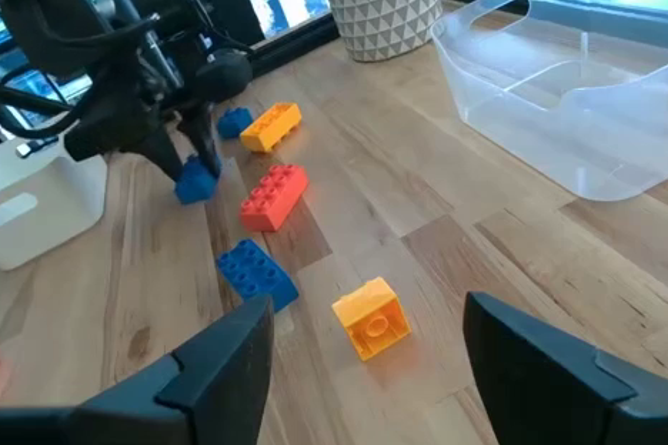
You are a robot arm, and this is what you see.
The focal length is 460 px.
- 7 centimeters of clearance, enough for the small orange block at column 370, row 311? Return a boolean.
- True
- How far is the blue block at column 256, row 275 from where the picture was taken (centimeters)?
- ~31.5 centimeters.
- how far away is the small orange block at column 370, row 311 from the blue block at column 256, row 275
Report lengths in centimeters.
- ~10.3 centimeters.
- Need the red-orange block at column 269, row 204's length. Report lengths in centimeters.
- ~7.0 centimeters.
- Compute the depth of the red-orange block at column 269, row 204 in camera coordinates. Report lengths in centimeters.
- ~37.4 centimeters.
